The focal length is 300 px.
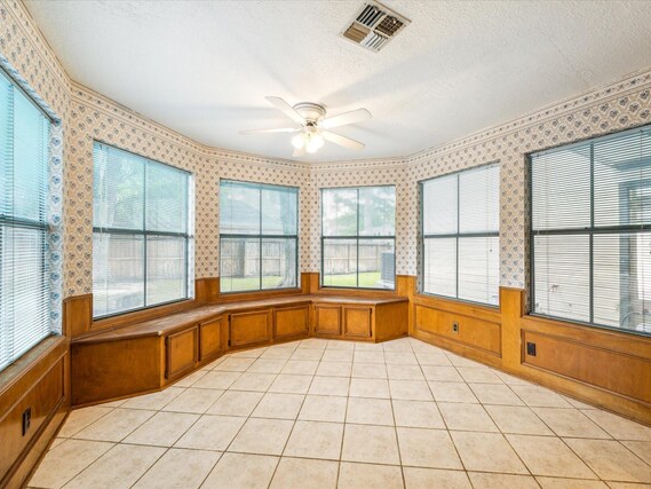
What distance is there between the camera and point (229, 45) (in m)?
2.36

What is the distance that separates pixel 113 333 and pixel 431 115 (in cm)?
423

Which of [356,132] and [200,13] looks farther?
[356,132]

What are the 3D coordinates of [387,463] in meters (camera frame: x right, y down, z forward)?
(0.45, 1.57, 2.15)

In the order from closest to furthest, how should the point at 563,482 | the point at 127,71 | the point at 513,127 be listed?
the point at 563,482
the point at 127,71
the point at 513,127

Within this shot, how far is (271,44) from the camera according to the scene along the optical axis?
233cm

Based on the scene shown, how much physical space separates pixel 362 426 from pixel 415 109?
329cm

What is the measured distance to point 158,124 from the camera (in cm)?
395

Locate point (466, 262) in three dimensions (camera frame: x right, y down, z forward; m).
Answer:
(2.05, 0.26, 4.28)

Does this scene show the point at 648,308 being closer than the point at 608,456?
No

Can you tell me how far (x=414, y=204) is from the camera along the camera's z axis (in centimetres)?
500

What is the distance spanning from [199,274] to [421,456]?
3.72 m

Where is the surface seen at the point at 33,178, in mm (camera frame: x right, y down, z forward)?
(-2349, -537, 2533)

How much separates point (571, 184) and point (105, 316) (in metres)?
5.21

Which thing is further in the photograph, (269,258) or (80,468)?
(269,258)

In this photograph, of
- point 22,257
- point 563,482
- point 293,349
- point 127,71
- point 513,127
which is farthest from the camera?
point 293,349

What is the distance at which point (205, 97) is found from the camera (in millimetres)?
3223

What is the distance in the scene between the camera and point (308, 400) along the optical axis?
10.1 feet

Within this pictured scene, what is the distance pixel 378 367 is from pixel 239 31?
12.4 ft

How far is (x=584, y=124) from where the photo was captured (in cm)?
299

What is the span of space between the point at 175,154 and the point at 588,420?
5.52 metres

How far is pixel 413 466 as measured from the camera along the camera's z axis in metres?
2.11

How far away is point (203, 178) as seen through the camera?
15.5 feet
